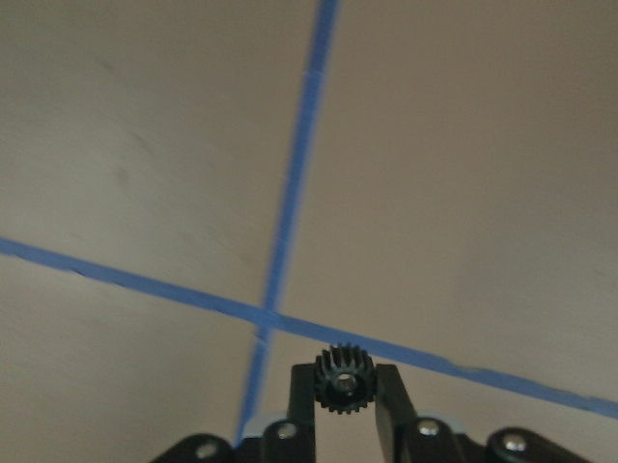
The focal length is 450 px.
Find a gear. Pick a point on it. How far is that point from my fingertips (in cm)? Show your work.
Where the fingertips would meet: at (344, 393), depth ≈ 16.0 cm
Gear: at (344, 367), depth ≈ 14.2 cm
Ahead = object depth - fingertip depth = 14.2 - 16.0 = -1.8 cm
Right of the fingertips ≈ -0.1 cm
Down from the fingertips ≈ -1.5 cm
Distance = sqrt(ahead^2 + right^2 + down^2) = sqrt((-1.8)^2 + (-0.1)^2 + (-1.5)^2) = 2.3 cm
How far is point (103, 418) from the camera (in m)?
0.29
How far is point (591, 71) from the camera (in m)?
0.22
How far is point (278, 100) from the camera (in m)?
0.24
